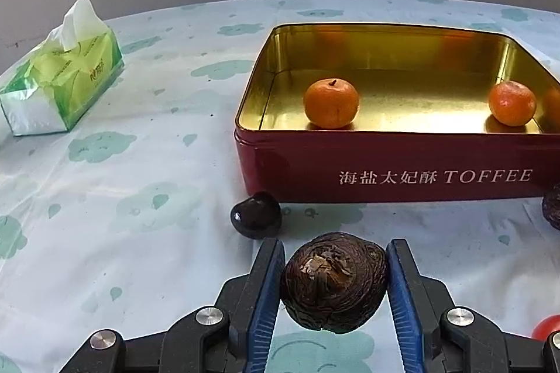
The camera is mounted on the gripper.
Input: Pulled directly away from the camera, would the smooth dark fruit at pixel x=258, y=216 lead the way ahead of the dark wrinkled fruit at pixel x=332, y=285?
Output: yes
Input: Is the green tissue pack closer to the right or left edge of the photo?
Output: left
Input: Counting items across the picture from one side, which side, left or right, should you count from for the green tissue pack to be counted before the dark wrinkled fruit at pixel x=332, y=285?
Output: left
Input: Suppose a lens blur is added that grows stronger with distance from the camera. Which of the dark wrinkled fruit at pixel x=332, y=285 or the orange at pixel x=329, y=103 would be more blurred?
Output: the orange
